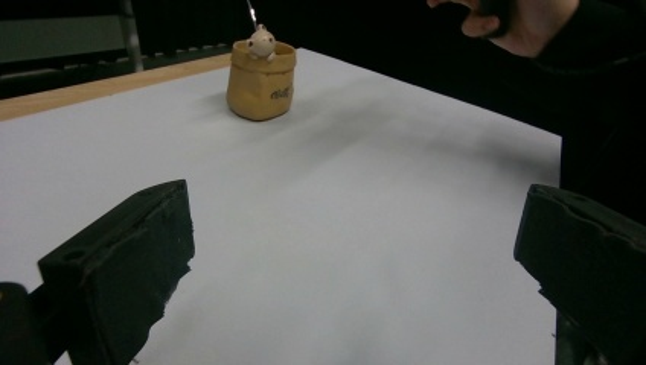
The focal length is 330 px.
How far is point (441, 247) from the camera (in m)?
0.275
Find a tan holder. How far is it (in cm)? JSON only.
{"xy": [261, 78], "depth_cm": 37.5}
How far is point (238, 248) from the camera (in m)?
0.242
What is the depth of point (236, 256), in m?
0.236
